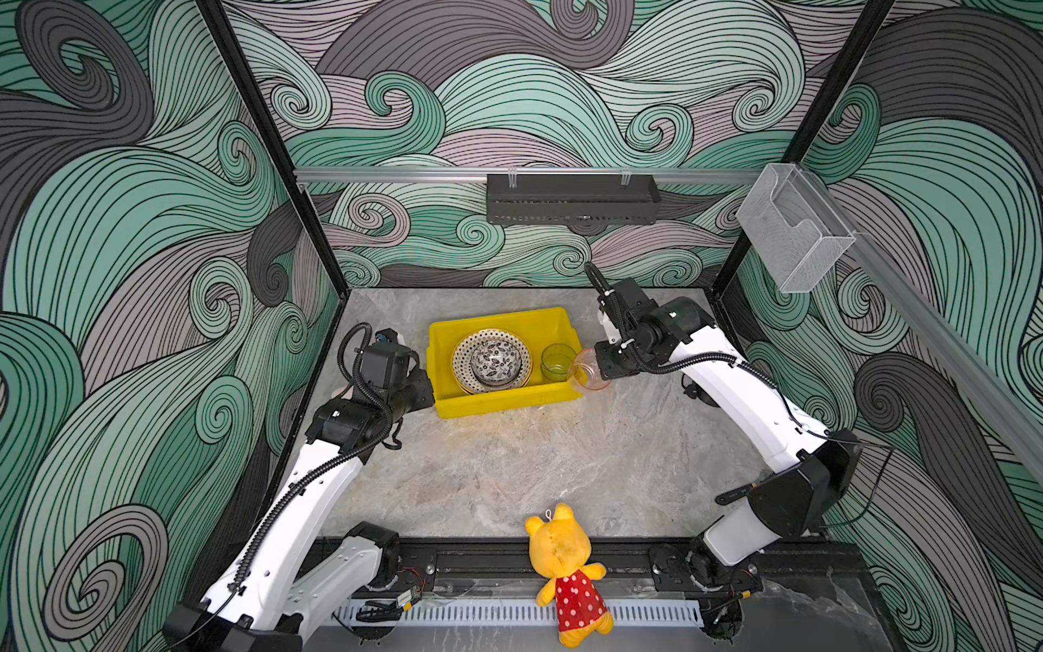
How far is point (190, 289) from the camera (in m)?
0.691
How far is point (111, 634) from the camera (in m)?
0.556
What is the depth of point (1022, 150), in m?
0.528
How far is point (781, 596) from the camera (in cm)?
72.1
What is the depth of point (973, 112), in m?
0.581
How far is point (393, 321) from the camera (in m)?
1.160
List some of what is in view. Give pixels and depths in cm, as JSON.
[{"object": "black leaf patterned bowl", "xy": [495, 362], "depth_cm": 96.1}, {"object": "dotted plate yellow rim", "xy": [487, 361], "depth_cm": 95.9}, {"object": "yellow plush bear red dress", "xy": [560, 548], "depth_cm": 70.3}, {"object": "white slotted cable duct", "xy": [657, 612], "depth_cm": 71.2}]
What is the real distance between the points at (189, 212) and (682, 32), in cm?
96.6
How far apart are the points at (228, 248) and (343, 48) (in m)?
0.458
